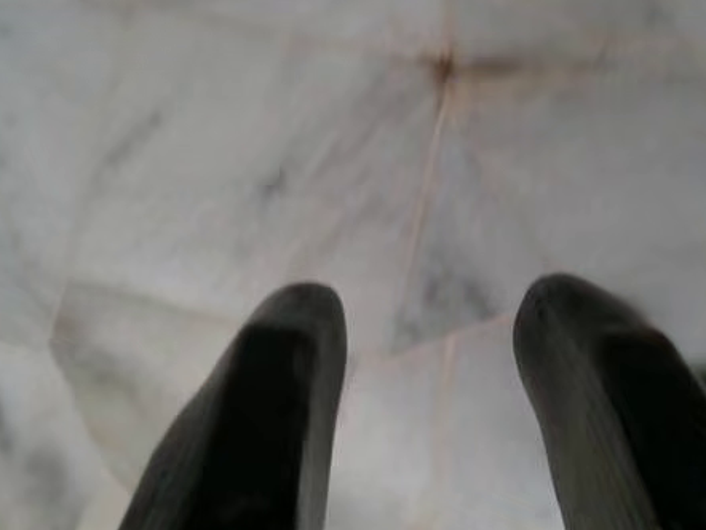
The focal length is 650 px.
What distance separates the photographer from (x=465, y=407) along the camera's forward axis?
2.179ft

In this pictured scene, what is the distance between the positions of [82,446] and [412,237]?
450 millimetres

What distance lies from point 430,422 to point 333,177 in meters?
0.278

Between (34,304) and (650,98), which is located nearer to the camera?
(650,98)

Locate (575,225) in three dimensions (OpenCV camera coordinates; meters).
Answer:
(0.226, -0.040, 0.649)

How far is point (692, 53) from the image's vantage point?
63.6 centimetres

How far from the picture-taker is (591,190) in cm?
64.8

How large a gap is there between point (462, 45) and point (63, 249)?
1.709 ft

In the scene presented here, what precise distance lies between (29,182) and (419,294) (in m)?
0.506

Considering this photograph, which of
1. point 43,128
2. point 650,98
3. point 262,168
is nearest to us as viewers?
point 650,98

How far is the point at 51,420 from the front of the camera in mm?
774

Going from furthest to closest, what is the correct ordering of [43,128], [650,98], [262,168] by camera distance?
[43,128] → [262,168] → [650,98]

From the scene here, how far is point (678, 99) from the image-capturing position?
635 millimetres

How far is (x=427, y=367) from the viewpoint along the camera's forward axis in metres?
0.674

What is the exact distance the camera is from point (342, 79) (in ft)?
2.328

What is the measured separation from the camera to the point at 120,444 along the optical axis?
0.750m

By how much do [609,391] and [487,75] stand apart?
2.144 ft

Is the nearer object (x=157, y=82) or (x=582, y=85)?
(x=582, y=85)

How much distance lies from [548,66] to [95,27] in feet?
1.815

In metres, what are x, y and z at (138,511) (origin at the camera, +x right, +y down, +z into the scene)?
(-0.020, 0.023, 0.062)

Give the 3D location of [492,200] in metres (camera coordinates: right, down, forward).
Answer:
(0.145, -0.067, 0.667)

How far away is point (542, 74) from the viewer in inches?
26.05

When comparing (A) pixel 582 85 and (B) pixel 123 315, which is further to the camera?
(B) pixel 123 315
